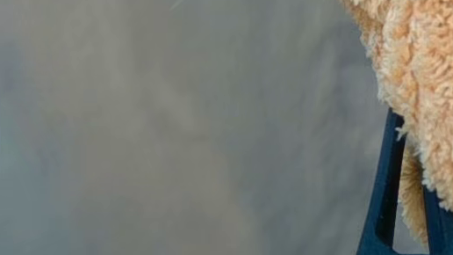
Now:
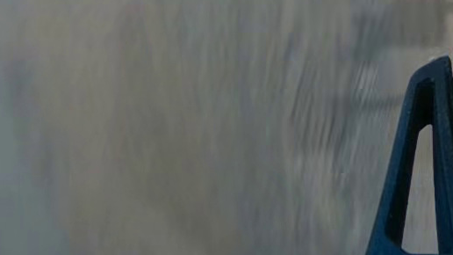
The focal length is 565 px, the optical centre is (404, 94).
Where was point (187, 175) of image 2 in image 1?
[208, 179]
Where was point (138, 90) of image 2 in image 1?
[150, 90]
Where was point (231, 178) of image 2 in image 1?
[256, 184]
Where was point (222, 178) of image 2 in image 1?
[246, 184]
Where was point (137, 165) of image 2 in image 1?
[154, 166]
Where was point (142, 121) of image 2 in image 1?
[157, 123]
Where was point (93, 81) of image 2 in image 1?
[100, 79]
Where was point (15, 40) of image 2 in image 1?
[9, 32]
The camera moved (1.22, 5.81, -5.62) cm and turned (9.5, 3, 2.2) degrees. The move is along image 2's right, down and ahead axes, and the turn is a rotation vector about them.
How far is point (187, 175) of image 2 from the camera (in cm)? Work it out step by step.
Match in image 1: (208, 179)
Lens distortion: small
With the camera's turn undone = (208, 179) rotated by (-9.5, -3, -2.2) degrees = (171, 290)
Parallax in y = 290 − 175 = 115 px
Pixels from centre = 290 − 94 = 196 px
Depth = (focal length × move down − pixels from centre × move ahead) / parallax = (565 × 5.81 − 196 × (-5.62)) / 115 = (3282.65 − (-1101.52)) / 115 = 4384.17 / 115 = 38.1 cm
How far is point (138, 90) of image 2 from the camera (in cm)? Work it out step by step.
Match in image 1: (150, 90)
Lens distortion: small
With the camera's turn undone = (150, 90) rotated by (-9.5, -3, -2.2) degrees = (111, 196)
Parallax in y = 196 − 90 = 106 px
Pixels from centre = 196 − 94 = 102 px
Depth = (focal length × move down − pixels from centre × move ahead) / parallax = (565 × 5.81 − 102 × (-5.62)) / 106 = (3282.65 − (-573.24)) / 106 = 3855.89 / 106 = 36.4 cm
